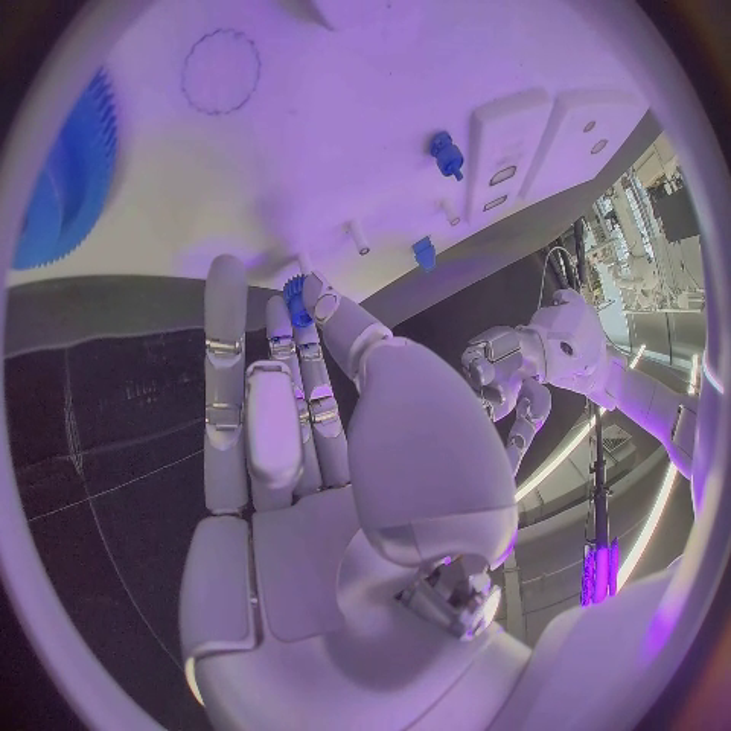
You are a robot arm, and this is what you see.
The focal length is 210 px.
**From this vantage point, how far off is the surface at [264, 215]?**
8.8 centimetres.

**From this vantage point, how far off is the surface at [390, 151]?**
8.1 centimetres.

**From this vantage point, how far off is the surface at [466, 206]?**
14.7 centimetres.

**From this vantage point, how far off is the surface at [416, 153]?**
8.6 centimetres.

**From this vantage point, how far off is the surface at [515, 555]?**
182.5 centimetres.

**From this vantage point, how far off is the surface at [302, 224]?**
10.9 centimetres.

